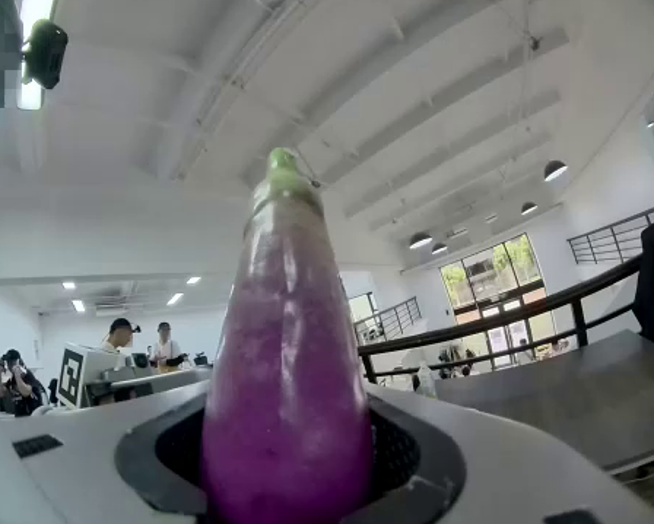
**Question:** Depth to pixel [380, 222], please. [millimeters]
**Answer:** Around 6268 mm.

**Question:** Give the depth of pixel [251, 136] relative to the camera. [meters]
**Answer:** Close to 2.452 m.

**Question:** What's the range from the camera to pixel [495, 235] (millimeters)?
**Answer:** Maybe 6273 mm.

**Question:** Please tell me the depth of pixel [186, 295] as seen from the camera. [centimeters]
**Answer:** Its depth is about 544.7 cm.

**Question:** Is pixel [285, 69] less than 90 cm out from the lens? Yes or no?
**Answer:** No.

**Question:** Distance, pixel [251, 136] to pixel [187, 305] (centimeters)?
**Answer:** I'd say 564.9 cm.

